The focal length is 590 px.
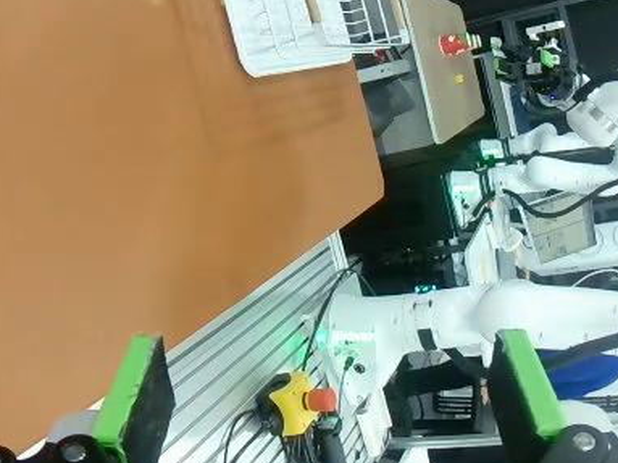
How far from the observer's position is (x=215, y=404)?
2.557 feet

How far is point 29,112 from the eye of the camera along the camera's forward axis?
46.0 centimetres

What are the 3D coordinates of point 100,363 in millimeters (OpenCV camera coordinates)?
(-187, 121, 497)

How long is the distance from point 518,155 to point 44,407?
8.628 feet

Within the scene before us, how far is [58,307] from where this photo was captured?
0.466m

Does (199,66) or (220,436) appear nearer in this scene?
(199,66)

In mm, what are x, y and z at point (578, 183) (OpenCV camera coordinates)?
(927, -155, 1868)

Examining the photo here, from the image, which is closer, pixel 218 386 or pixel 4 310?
pixel 4 310

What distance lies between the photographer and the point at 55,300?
465 mm

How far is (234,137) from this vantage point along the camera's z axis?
0.744 m

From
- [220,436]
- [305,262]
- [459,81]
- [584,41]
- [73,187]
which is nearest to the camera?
[73,187]

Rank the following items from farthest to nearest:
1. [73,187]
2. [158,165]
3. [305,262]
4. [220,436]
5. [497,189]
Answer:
[497,189] > [305,262] > [220,436] > [158,165] > [73,187]

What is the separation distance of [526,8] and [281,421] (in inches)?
168.41

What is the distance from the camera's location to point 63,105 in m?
0.498

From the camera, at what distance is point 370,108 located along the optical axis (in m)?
2.430

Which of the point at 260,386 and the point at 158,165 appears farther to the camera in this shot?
the point at 260,386

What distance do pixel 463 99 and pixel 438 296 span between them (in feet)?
5.353

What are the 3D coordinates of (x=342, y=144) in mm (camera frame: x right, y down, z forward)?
(62, -158, 1058)

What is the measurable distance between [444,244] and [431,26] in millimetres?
837

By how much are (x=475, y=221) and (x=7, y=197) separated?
1.925 meters

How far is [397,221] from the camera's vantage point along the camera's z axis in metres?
2.202

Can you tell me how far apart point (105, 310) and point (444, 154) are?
1944 millimetres

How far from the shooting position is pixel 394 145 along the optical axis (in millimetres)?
3090
